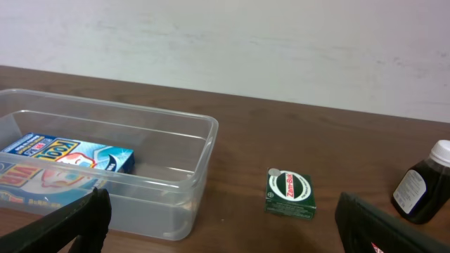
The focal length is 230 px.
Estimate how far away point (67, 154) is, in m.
0.313
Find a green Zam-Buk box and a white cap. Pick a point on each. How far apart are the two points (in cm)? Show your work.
Green Zam-Buk box: pixel (290, 196), depth ≈ 29.1 cm
White cap: pixel (439, 154), depth ≈ 26.6 cm
Offset in the image plane ≈ 17.9 cm
Depth offset = 29.1 - 26.6 = 2.5 cm
Total distance = sqrt(offset in the image plane^2 + depth offset^2) = sqrt(17.9^2 + 2.5^2) = 18.1 cm
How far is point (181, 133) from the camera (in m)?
0.319
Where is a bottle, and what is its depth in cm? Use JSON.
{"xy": [420, 195], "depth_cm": 28.3}
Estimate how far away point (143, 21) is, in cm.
55.1
